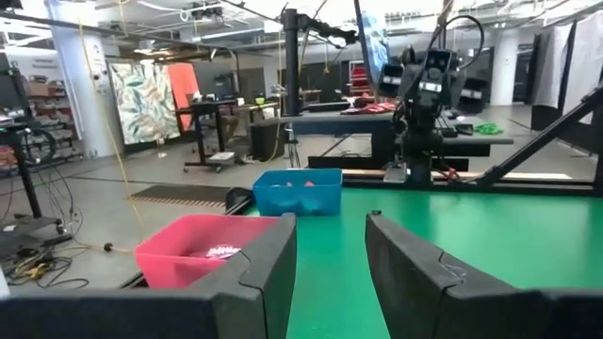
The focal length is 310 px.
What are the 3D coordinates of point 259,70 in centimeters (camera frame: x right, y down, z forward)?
(-75.0, -171.9, 512.1)

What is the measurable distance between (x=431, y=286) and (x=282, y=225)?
4.7 centimetres

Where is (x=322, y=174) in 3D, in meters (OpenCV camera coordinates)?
(0.043, 0.005, 0.711)

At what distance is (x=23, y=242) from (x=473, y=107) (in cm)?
333.4

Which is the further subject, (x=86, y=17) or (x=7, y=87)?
(x=86, y=17)

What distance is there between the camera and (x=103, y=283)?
1898 mm

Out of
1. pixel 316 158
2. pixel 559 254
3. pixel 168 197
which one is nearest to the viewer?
pixel 559 254

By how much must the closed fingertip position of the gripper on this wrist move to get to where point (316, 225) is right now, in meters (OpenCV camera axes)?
(0.012, 0.081, 0.468)

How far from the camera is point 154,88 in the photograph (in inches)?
199.90

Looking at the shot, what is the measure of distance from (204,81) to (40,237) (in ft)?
8.17

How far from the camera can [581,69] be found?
3956 millimetres

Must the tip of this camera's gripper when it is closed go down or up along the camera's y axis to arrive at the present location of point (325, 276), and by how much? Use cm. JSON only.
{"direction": "down", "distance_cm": 12.4}

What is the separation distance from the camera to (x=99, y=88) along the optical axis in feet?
16.74

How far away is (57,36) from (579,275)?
6399 mm

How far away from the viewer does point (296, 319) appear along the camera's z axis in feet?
1.13

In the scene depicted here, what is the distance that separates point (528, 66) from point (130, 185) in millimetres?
5914

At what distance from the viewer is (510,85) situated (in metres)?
4.61

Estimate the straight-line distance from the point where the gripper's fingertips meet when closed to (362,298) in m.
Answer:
0.30

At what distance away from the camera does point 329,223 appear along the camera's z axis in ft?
1.91

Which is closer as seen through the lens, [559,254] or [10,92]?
[559,254]

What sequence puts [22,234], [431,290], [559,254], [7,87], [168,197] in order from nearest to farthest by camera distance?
[431,290]
[559,254]
[7,87]
[22,234]
[168,197]

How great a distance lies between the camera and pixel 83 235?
2614 mm

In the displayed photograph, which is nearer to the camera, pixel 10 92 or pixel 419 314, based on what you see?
pixel 419 314

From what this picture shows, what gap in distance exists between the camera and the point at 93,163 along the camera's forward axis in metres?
5.24

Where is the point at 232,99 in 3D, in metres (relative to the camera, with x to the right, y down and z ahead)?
(-1.005, -1.020, 4.259)

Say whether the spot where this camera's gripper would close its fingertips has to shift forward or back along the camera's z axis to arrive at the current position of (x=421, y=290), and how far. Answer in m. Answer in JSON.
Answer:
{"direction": "back", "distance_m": 0.043}

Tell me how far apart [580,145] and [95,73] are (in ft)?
23.09
